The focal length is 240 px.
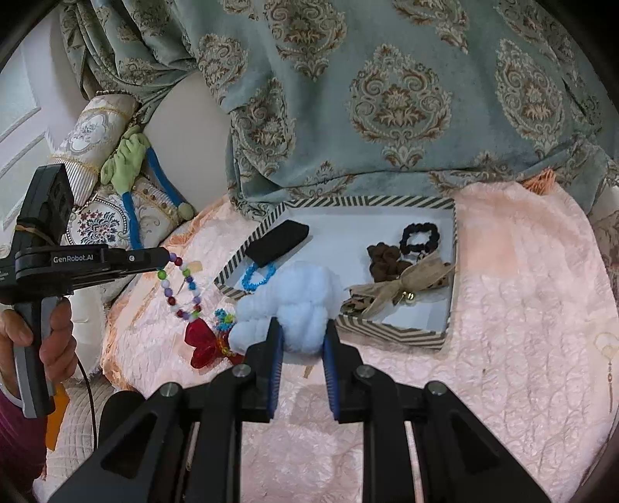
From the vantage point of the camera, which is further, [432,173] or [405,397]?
[432,173]

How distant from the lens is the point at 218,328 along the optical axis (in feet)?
1.022

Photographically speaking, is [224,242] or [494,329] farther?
[224,242]

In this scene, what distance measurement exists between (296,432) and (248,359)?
162mm

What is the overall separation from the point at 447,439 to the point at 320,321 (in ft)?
0.261

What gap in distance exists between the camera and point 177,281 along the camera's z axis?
0.509 metres

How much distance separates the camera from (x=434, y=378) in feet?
0.583

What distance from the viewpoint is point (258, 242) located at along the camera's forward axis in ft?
1.292

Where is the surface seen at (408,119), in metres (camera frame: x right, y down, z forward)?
(0.205, -0.271, 0.348)

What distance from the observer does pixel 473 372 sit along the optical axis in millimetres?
161

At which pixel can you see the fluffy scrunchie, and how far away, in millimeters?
[294,306], 117 millimeters

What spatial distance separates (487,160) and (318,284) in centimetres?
42.4

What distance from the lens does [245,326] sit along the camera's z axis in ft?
0.410

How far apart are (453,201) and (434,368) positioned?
0.243 metres

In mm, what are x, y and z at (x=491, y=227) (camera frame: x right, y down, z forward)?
(286, -56, 264)

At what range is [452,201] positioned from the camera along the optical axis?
0.292 metres

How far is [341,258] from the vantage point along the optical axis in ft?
1.132

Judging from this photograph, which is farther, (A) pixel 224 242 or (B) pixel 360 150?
(A) pixel 224 242
